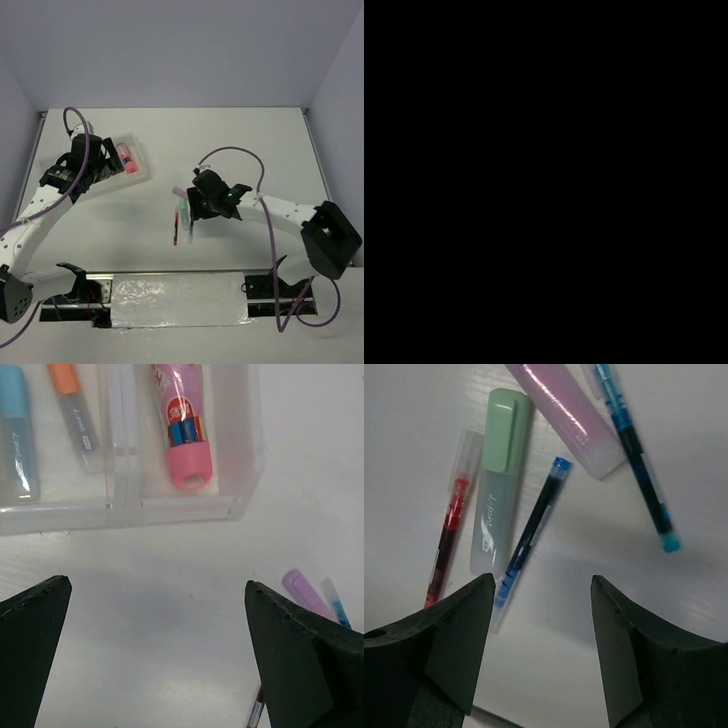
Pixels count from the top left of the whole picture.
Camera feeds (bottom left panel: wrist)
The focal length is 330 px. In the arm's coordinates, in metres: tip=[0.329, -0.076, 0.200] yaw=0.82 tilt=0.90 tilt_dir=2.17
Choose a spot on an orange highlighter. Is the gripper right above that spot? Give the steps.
Orange highlighter: at (73, 409)
Spot straight below the gripper: (112, 563)
Gap right in the image ~ -0.040 m
Gap up in the image ~ 0.146 m
Image right, in the arm's axes = (cos(yaw), sin(yaw)) = (cos(0.82), sin(0.82)) = (0.682, 0.731)
Image up, in the arm's axes = (-sin(yaw), cos(yaw)) = (-0.731, 0.682)
Move = gap right * image right + gap up * image up = -0.040 * (0.682, 0.731) + 0.146 * (-0.731, 0.682) = (-0.134, 0.070) m
New position = tip + move = (0.329, -0.076) + (-0.134, 0.070) = (0.195, -0.006) m
Distance to move = sqrt((-0.134)**2 + 0.070**2) = 0.151 m
Lined up (within 0.02 m)? 0.151 >= 0.02, so no
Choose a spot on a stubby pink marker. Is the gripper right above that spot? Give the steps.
Stubby pink marker: at (183, 422)
Spot straight below the gripper: (112, 563)
Gap right in the image ~ 0.059 m
Gap up in the image ~ 0.133 m
Image right, in the arm's axes = (cos(yaw), sin(yaw)) = (cos(0.82), sin(0.82)) = (0.682, 0.731)
Image up, in the arm's axes = (-sin(yaw), cos(yaw)) = (-0.731, 0.682)
Move = gap right * image right + gap up * image up = 0.059 * (0.682, 0.731) + 0.133 * (-0.731, 0.682) = (-0.057, 0.134) m
New position = tip + move = (0.329, -0.076) + (-0.057, 0.134) = (0.272, 0.058) m
Distance to move = sqrt((-0.057)**2 + 0.134**2) = 0.146 m
Lined up (within 0.02 m)? 0.146 >= 0.02, so no
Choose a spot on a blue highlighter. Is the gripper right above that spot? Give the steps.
Blue highlighter: at (15, 430)
Spot straight below the gripper: (112, 563)
Gap right in the image ~ -0.089 m
Gap up in the image ~ 0.120 m
Image right, in the arm's axes = (cos(yaw), sin(yaw)) = (cos(0.82), sin(0.82)) = (0.682, 0.731)
Image up, in the arm's axes = (-sin(yaw), cos(yaw)) = (-0.731, 0.682)
Move = gap right * image right + gap up * image up = -0.089 * (0.682, 0.731) + 0.120 * (-0.731, 0.682) = (-0.148, 0.017) m
New position = tip + move = (0.329, -0.076) + (-0.148, 0.017) = (0.181, -0.059) m
Distance to move = sqrt((-0.148)**2 + 0.017**2) = 0.149 m
Lined up (within 0.02 m)? 0.149 >= 0.02, so no
